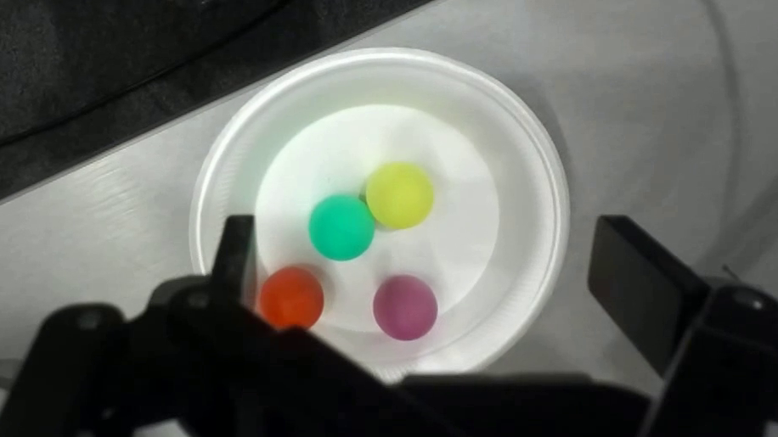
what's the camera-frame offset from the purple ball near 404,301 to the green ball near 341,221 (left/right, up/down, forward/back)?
Left by 3.8 cm, then up by 4.9 cm, then back by 0.7 cm.
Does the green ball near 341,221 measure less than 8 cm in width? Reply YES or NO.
YES.
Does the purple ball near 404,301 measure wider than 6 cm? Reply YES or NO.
NO.
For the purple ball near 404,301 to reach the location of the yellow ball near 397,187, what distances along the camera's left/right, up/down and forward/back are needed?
Left by 0.6 cm, then up by 6.9 cm, then back by 1.2 cm.
